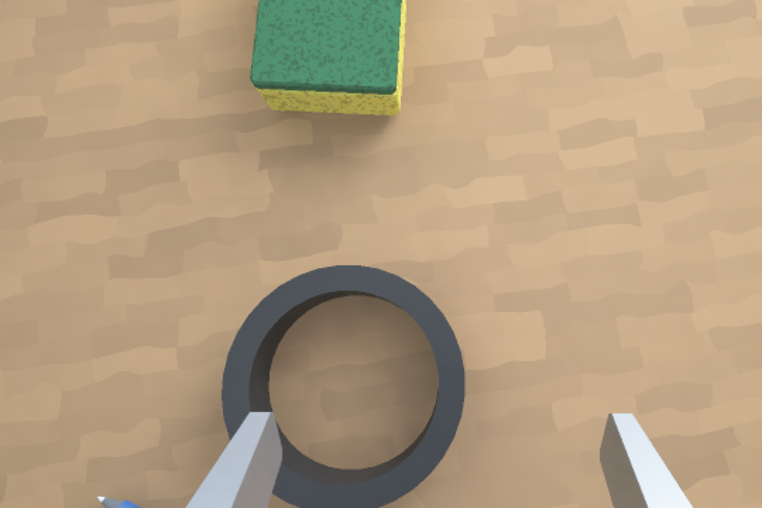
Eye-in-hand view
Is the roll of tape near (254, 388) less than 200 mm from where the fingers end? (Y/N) Y
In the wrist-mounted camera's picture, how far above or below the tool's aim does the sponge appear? up by 63 mm
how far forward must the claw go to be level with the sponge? approximately 152 mm
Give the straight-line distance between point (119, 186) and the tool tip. approximately 208 mm
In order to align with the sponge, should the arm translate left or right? left
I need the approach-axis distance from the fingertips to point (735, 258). approximately 121 mm
